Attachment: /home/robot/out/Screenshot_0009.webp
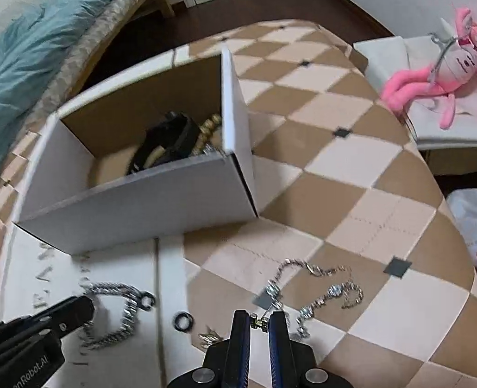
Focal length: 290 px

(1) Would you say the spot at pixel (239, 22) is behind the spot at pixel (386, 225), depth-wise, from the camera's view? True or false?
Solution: true
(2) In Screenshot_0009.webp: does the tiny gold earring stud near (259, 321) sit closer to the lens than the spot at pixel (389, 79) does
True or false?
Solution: true
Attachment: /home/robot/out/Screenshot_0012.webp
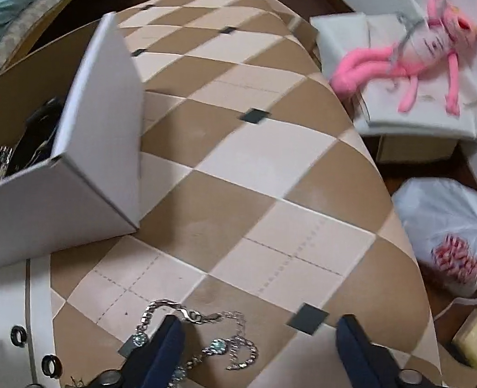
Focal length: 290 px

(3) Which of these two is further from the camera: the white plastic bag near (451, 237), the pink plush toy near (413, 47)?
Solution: The pink plush toy is deeper.
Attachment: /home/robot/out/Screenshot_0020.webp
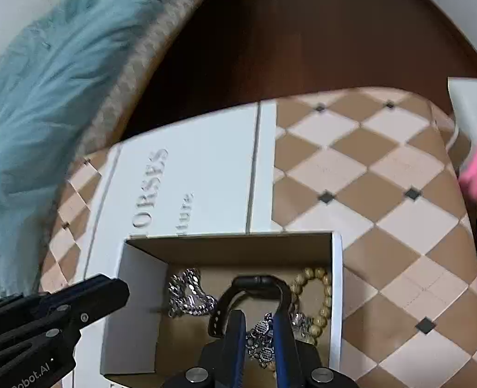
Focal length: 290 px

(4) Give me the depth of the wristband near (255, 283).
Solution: That's 0.208 meters.
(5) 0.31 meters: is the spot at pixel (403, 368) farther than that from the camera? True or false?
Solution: false
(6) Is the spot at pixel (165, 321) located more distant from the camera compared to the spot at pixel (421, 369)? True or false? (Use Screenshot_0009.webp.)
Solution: true
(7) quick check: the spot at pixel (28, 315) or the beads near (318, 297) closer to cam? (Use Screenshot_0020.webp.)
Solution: I'd say the spot at pixel (28, 315).
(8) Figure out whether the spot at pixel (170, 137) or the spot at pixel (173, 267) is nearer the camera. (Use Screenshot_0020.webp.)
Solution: The spot at pixel (173, 267) is closer to the camera.
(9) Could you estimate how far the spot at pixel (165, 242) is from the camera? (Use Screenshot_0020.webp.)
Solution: The spot at pixel (165, 242) sits about 0.227 meters away.
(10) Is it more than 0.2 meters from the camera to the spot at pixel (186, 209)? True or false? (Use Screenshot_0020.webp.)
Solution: true
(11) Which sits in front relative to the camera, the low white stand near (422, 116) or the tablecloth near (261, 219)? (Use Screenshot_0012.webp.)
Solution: Pretty sure it's the tablecloth.
